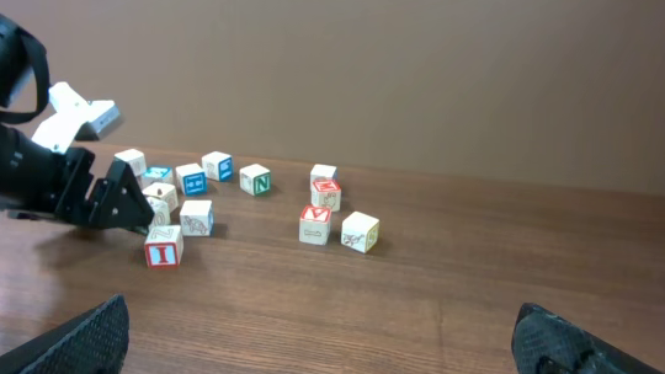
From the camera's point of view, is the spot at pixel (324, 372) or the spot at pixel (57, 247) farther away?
The spot at pixel (57, 247)

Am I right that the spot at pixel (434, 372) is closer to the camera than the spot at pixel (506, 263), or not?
Yes

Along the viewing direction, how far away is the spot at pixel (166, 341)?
311 millimeters

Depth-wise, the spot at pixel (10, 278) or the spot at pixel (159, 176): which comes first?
The spot at pixel (10, 278)

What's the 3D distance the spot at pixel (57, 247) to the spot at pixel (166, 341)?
190 millimeters

